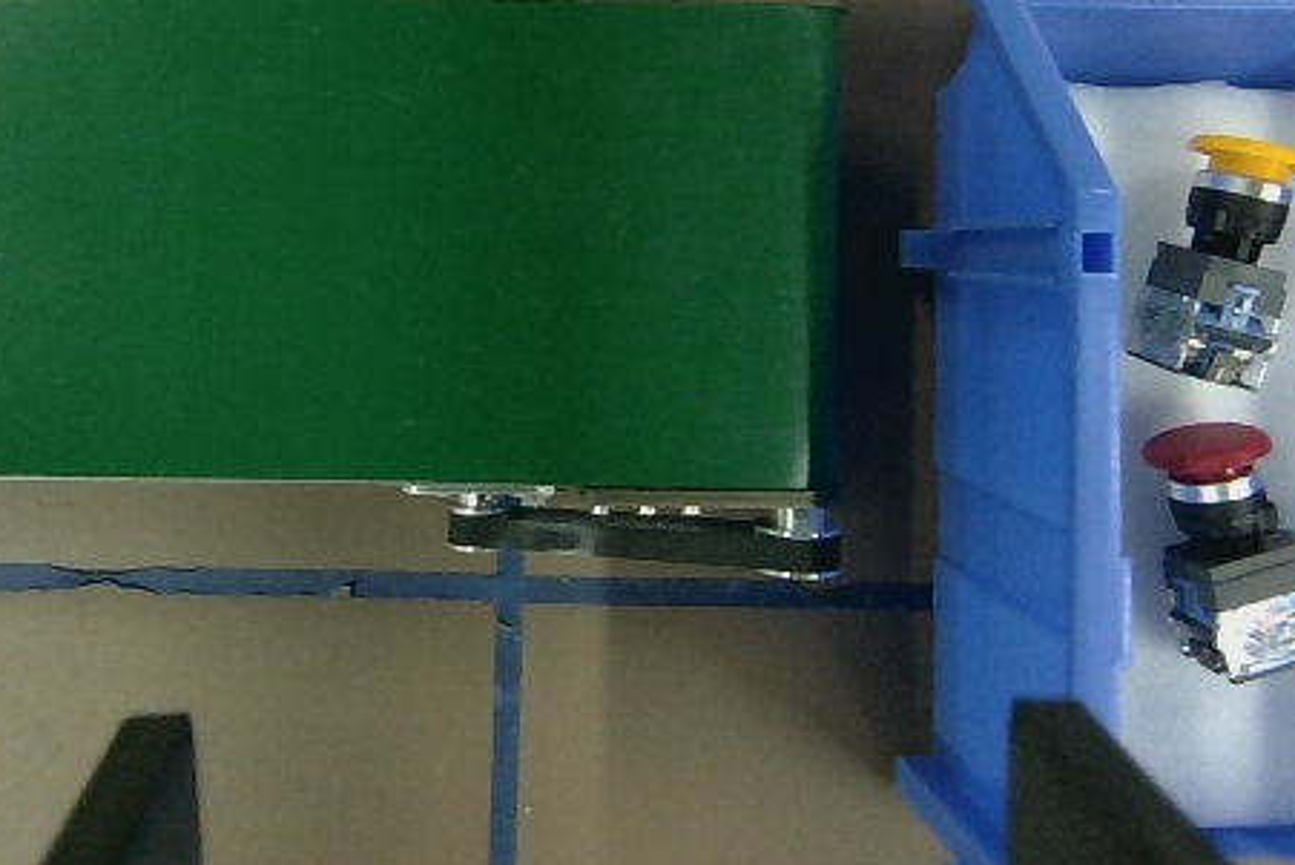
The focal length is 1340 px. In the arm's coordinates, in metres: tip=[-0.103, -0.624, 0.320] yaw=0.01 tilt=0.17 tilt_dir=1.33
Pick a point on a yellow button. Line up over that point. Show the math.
Yellow button: at (1244, 248)
Going straight down, the gripper lands at: (502, 489)
Gap right in the picture ≈ 0.240 m
Gap up in the picture ≈ 0.070 m
Picture right, in the arm's axes = (cos(yaw), sin(yaw)) = (cos(0.01), sin(0.01)) = (1.000, 0.010)
Picture up, in the arm's axes = (-sin(yaw), cos(yaw)) = (-0.010, 1.000)
Move = gap right × picture right + gap up × picture up = 0.240 × (1.000, 0.010) + 0.070 × (-0.010, 1.000) = (0.239, 0.072) m
Target = tip + move = (-0.103, -0.624) + (0.239, 0.072) = (0.136, -0.552) m
Distance to move = √(0.239² + 0.072²) = 0.250 m
Lined up already (within 0.02 m)? 0.250 ≥ 0.02, so no
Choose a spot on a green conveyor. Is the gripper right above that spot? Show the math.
Green conveyor: at (202, 225)
Going straight down, the gripper lands at: (502, 489)
Gap right in the picture ≈ -0.090 m
Gap up in the picture ≈ 0.083 m
Picture right, in the arm's axes = (cos(yaw), sin(yaw)) = (cos(0.01), sin(0.01)) = (1.000, 0.010)
Picture up, in the arm's axes = (-sin(yaw), cos(yaw)) = (-0.010, 1.000)
Move = gap right × picture right + gap up × picture up = -0.090 × (1.000, 0.010) + 0.083 × (-0.010, 1.000) = (-0.091, 0.082) m
Target = tip + move = (-0.103, -0.624) + (-0.091, 0.082) = (-0.194, -0.542) m
Distance to move = √((-0.091)² + 0.082²) = 0.122 m
Lined up (within 0.02 m)? 0.122 ≥ 0.02, so no
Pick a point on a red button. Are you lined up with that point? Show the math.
Red button: at (1233, 538)
Going straight down, the gripper lands at: (502, 489)
Gap right in the picture ≈ 0.239 m
Gap up in the picture ≈ -0.025 m
Picture right, in the arm's axes = (cos(yaw), sin(yaw)) = (cos(0.01), sin(0.01)) = (1.000, 0.010)
Picture up, in the arm's axes = (-sin(yaw), cos(yaw)) = (-0.010, 1.000)
Move = gap right × picture right + gap up × picture up = 0.239 × (1.000, 0.010) + (-0.025) × (-0.010, 1.000) = (0.239, -0.023) m
Target = tip + move = (-0.103, -0.624) + (0.239, -0.023) = (0.136, -0.647) m
Distance to move = √(0.239² + (-0.023)²) = 0.240 m
Lined up (within 0.02 m)? 0.240 ≥ 0.02, so no
